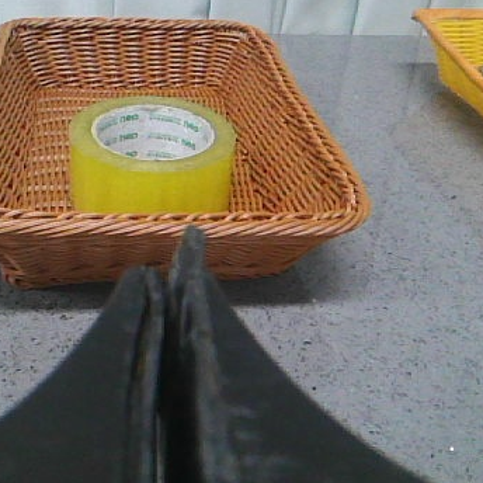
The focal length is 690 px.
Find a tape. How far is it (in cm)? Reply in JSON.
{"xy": [131, 162], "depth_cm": 41.8}
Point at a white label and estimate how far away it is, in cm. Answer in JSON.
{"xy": [136, 131], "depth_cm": 49.3}
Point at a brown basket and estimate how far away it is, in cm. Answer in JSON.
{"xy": [2, 190], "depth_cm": 45.6}
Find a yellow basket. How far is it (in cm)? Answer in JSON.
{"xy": [471, 38], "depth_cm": 73.9}
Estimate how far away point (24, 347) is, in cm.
36.7
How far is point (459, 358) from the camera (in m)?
0.378
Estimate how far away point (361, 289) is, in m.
0.426
